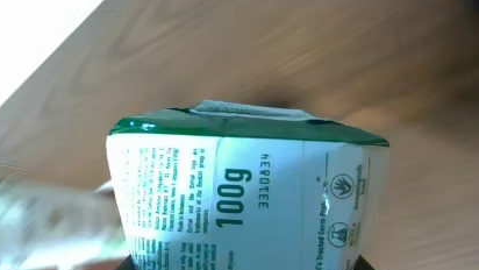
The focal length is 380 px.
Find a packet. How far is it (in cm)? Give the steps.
Position in the image: (248, 179)
Endpoints: (123, 226), (366, 226)
Size in the image = 366 - 123 = 243 px
True size ≈ 4.5 cm
Distance = focal length * true size / size in the image = 380 * 4.5 / 243 = 7.0 cm
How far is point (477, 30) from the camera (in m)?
0.239
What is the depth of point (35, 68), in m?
0.666
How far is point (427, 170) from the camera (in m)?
0.244
